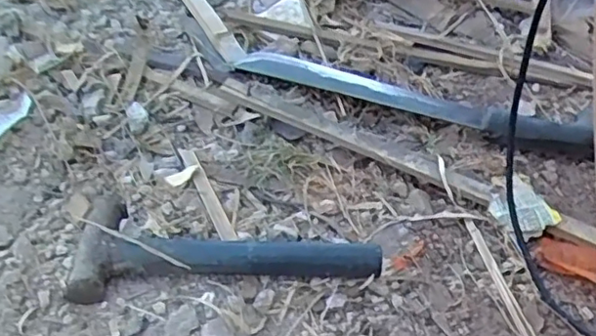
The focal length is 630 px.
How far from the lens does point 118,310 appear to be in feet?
1.486

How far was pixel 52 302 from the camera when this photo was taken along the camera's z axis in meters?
0.443

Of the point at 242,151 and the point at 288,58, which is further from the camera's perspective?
the point at 288,58

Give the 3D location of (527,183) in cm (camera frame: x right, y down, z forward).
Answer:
(21.2, 1.4, 58.5)

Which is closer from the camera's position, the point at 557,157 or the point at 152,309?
the point at 152,309

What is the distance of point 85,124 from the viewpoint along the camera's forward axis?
0.557 metres

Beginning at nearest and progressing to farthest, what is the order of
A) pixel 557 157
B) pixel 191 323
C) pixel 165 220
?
pixel 191 323
pixel 165 220
pixel 557 157

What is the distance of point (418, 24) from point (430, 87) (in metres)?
0.134

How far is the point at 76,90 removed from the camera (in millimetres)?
579

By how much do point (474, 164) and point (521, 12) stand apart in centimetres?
32.3

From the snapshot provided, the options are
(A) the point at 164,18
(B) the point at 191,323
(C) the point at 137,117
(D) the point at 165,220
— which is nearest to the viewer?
(B) the point at 191,323

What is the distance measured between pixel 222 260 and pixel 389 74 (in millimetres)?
320

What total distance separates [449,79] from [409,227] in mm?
239

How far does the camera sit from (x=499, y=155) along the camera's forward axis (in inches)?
24.11

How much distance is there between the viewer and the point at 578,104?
0.697 meters

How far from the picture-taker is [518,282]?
0.509 m

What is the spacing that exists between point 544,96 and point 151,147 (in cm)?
43.4

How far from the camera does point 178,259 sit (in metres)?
0.463

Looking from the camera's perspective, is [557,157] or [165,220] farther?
[557,157]

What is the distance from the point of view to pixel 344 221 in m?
0.537

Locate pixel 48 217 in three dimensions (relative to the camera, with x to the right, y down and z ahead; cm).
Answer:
(-19.7, 3.9, 49.9)

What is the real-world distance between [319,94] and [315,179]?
125mm

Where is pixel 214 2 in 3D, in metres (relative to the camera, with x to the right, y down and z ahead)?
(-0.099, -0.196, 0.745)
